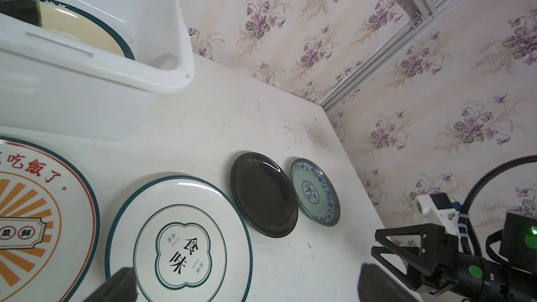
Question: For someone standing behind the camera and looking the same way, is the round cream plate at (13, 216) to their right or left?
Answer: left

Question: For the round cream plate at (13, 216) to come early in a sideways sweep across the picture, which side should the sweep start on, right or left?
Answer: left

